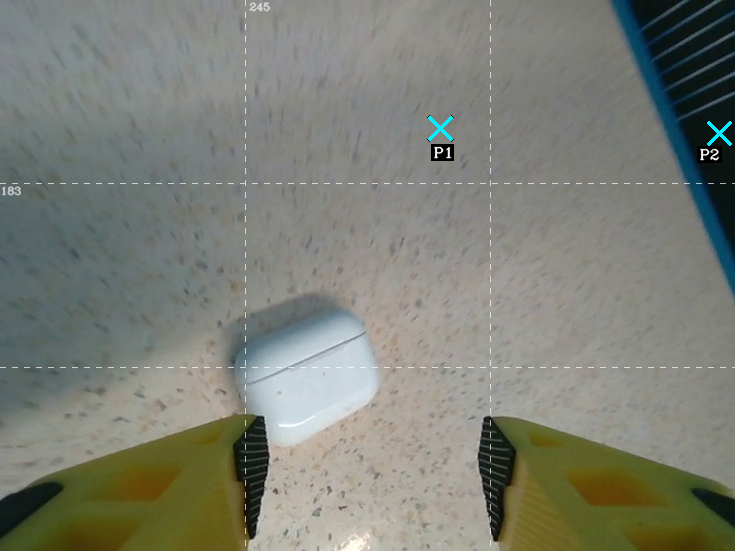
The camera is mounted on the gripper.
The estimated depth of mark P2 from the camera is 47.7 centimetres.
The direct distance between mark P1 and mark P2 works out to 39.3 centimetres.
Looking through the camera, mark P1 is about 27.9 centimetres away.
